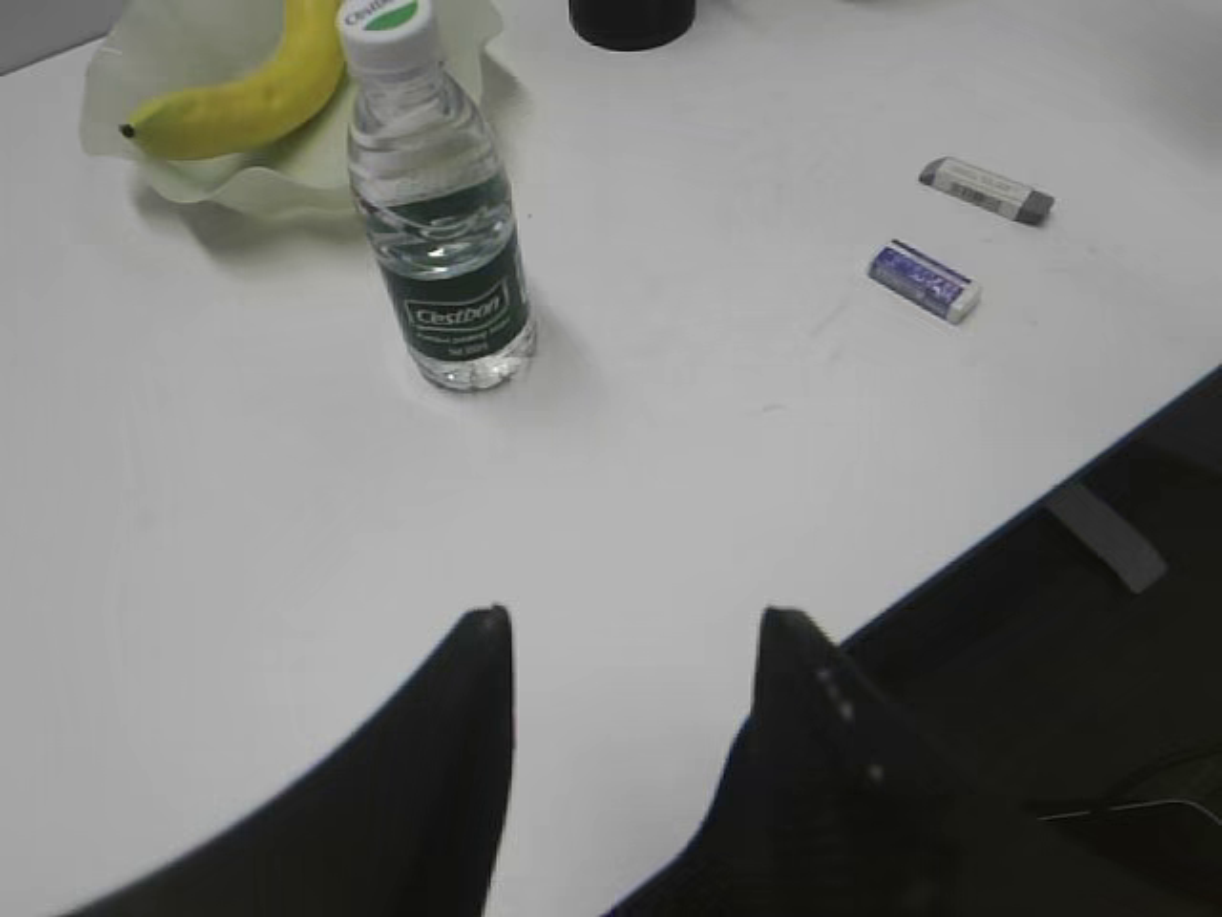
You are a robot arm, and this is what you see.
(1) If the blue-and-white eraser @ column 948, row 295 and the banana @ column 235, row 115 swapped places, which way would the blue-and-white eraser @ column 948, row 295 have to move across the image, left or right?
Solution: left
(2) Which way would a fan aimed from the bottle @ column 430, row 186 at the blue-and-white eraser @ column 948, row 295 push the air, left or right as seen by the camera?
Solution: right
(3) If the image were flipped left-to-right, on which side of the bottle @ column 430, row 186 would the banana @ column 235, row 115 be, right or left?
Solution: right
